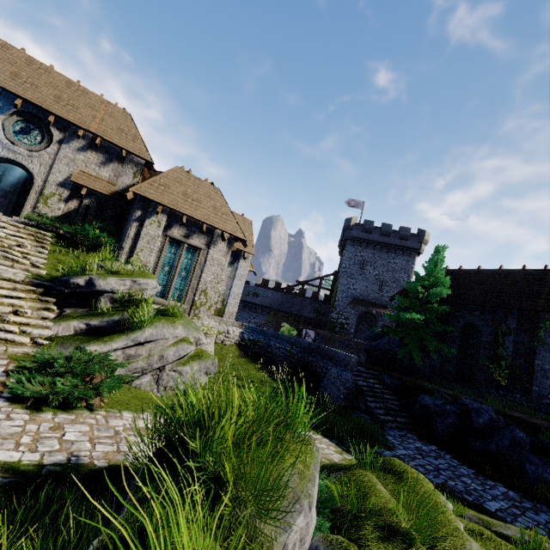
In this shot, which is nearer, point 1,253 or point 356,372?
point 1,253

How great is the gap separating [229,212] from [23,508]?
16.6m

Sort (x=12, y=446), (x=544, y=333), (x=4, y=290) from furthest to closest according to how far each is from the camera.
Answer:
(x=544, y=333) > (x=4, y=290) > (x=12, y=446)

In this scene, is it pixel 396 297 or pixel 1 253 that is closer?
pixel 1 253

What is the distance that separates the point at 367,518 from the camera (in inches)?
178

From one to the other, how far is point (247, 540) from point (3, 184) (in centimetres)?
2450

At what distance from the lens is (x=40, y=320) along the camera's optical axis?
818 centimetres

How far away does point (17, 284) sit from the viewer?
848 centimetres

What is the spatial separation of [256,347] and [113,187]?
526 inches

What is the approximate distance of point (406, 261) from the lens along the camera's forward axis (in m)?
38.9

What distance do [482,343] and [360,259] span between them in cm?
2262

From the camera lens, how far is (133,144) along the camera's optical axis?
55.8ft

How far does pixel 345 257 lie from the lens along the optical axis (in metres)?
40.2

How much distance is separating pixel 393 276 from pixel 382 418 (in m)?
29.1

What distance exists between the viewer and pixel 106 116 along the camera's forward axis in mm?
16734

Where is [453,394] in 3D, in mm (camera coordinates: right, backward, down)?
(9033, -13930, 6072)

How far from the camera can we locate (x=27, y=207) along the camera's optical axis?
46.5 ft

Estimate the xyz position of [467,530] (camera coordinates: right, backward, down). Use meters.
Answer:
(4.13, -5.92, 5.50)

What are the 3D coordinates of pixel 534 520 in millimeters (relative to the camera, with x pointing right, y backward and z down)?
(7114, -7551, 6737)

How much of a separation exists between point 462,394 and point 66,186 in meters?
25.0

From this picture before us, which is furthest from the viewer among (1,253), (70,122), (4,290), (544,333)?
(544,333)

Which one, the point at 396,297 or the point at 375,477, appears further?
the point at 396,297

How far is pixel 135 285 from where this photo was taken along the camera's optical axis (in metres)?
10.1
